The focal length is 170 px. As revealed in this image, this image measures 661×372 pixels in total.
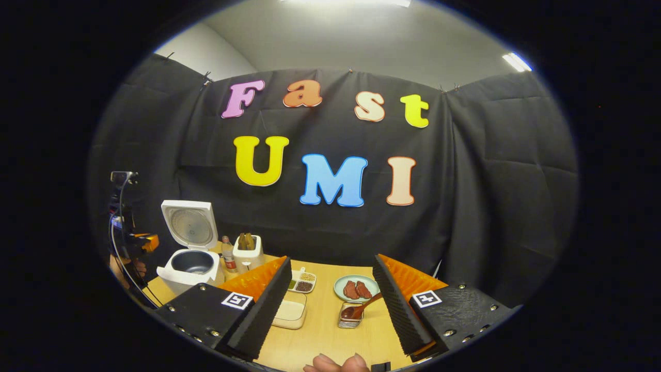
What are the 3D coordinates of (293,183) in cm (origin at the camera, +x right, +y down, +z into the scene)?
(-19.9, -3.4, 84.7)

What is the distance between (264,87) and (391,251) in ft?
4.48

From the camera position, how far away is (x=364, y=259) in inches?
35.12

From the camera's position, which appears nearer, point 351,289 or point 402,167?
point 351,289

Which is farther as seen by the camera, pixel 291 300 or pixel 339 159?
pixel 339 159

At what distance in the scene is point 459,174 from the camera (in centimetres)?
73.2

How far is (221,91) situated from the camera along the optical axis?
2.345 feet

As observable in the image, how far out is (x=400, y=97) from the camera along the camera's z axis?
83.8cm

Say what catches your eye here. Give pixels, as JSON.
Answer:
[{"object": "pale wooden table", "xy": [330, 330]}, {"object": "small wire chopstick holder", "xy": [349, 323]}]

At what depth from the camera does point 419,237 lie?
2.810 feet

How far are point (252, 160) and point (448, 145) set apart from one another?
116.2 cm

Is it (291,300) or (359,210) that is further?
(359,210)

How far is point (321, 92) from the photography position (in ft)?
2.63

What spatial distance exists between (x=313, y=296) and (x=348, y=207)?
53.6 centimetres

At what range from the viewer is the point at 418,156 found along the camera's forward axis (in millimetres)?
856

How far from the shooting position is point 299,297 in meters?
0.52

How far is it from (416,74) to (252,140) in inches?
51.12

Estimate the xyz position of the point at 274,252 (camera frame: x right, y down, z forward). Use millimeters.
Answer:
(-336, 420, 875)
